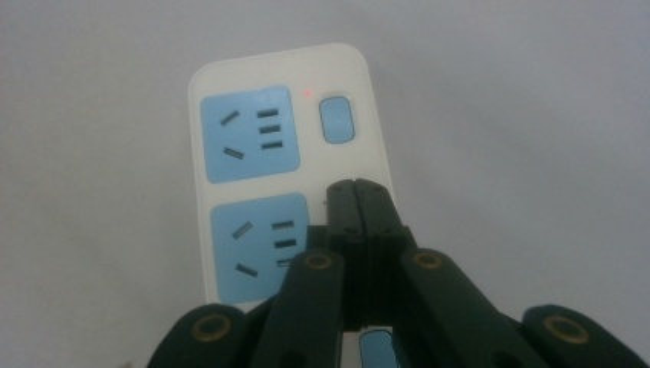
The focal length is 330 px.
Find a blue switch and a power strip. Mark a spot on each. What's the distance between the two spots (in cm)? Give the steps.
Blue switch: at (334, 105), depth ≈ 12.6 cm
Power strip: at (285, 120), depth ≈ 12.5 cm
Difference across the image ≈ 1.9 cm
Depth difference = 12.6 - 12.5 = 0.1 cm
Straight-line distance = √(difference across the image² + depth difference²) = √(1.9² + 0.1²) = 1.9 cm
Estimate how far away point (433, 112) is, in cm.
15.6
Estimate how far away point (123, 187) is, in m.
0.15
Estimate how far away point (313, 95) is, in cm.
12.7
